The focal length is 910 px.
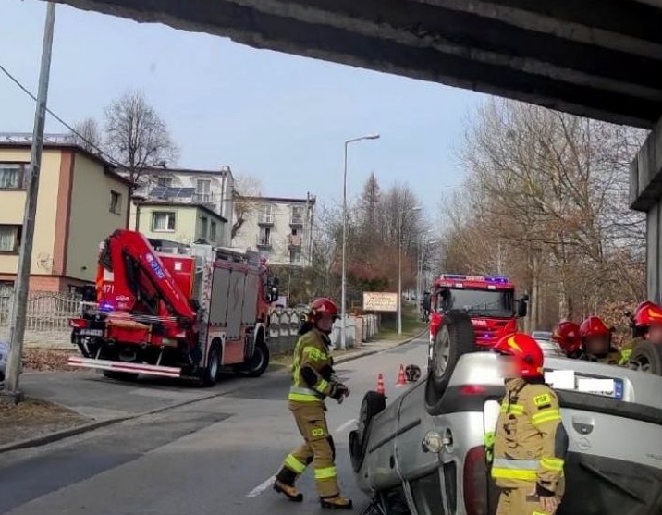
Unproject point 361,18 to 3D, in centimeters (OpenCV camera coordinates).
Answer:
(24, -190, 718)

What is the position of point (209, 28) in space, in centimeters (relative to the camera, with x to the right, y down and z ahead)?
(-105, -197, 773)

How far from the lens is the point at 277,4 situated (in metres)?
7.04

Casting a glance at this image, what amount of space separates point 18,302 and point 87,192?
1268 inches

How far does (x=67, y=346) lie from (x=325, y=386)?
66.9 feet

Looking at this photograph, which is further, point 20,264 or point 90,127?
point 90,127

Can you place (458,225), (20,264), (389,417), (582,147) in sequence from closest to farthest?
(389,417) < (20,264) < (582,147) < (458,225)

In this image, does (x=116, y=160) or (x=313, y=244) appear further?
(x=116, y=160)

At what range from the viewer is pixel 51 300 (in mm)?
28816

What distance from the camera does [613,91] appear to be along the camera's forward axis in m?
8.60

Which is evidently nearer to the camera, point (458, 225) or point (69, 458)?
point (69, 458)

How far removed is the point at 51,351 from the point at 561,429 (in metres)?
21.5

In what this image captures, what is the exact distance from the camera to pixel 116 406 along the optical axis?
50.8ft

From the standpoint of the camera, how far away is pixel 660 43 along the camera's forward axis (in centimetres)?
716

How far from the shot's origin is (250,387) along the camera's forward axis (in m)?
21.6

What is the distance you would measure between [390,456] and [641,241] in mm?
18558

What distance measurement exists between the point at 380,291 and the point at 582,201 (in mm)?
45535

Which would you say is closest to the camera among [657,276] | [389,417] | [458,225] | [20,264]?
[389,417]

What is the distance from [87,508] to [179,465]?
2.51 m

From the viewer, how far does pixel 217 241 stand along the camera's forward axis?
71789 mm

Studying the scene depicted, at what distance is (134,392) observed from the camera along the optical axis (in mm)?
18161

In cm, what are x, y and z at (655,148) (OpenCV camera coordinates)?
(310, -104, 872)

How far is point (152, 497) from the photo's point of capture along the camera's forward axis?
842 centimetres
